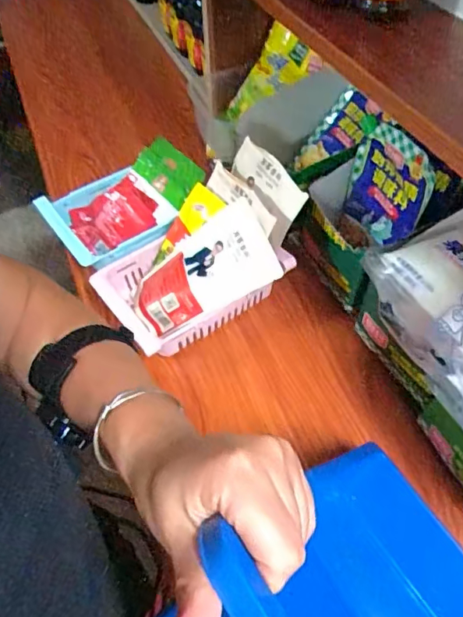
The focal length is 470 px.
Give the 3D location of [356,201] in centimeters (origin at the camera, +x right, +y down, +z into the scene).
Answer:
(17.0, -14.6, 64.6)

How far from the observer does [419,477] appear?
0.546 m

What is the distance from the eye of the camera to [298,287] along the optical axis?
0.685 m

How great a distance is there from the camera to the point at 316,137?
2.526 ft

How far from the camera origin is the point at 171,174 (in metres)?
0.736

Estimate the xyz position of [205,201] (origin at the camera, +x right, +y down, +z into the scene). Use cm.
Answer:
(-3.5, -14.2, 63.0)

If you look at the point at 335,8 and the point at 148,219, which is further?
the point at 148,219

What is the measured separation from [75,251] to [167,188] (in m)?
0.178

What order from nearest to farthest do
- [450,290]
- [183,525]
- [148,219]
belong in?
[183,525] → [450,290] → [148,219]

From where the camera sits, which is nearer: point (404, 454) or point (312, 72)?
point (404, 454)

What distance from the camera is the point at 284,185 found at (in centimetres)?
57.7

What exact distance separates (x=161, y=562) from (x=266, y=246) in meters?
0.367

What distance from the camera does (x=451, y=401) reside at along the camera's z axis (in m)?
0.441

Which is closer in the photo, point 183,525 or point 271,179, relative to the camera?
point 183,525

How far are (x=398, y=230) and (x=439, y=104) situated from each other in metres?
0.170

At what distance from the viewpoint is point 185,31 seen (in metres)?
0.992

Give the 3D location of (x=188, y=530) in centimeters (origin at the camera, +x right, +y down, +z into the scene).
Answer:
(-1.8, 9.2, 19.6)

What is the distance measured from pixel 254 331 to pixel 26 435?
649 millimetres

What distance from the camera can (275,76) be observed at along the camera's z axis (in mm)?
806

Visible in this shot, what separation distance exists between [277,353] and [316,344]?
5.4cm

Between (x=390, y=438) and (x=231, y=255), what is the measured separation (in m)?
0.293

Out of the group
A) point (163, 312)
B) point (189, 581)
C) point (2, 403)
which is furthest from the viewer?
point (2, 403)

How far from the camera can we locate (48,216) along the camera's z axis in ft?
2.299
